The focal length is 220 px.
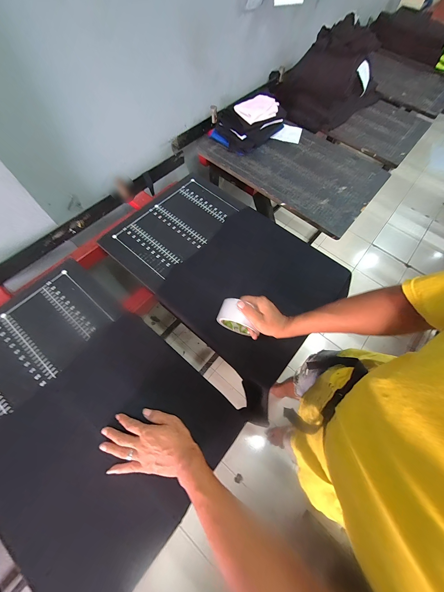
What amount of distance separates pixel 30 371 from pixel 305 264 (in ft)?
2.29

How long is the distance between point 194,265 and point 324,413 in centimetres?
44.3

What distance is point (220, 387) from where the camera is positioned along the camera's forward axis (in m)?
1.20

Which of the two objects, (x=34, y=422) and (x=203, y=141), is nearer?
(x=34, y=422)

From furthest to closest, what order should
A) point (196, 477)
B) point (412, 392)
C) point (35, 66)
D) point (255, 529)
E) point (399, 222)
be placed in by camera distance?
1. point (399, 222)
2. point (35, 66)
3. point (196, 477)
4. point (255, 529)
5. point (412, 392)

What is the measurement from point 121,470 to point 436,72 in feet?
6.36

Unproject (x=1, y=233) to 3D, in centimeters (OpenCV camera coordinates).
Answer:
(-53.5, -15.0, 54.1)

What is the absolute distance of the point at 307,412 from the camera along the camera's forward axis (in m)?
0.48

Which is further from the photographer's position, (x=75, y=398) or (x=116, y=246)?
(x=116, y=246)

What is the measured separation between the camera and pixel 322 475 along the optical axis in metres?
0.40

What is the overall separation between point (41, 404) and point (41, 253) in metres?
0.40

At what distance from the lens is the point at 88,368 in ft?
1.58

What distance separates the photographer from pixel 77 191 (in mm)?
834

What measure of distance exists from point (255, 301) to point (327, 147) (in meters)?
0.74

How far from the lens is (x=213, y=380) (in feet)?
3.95

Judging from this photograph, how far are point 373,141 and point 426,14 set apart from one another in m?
0.98

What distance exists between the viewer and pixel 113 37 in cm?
62.2

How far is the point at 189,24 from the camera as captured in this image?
0.70 m

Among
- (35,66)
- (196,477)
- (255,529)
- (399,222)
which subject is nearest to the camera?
(255,529)

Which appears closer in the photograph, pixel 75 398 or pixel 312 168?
pixel 75 398

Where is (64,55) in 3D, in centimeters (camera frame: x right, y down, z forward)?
(-43.5, -66.4, 61.4)

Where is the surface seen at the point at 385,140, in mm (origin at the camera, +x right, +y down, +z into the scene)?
(624, -594, 851)

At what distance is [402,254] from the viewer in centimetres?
159.2
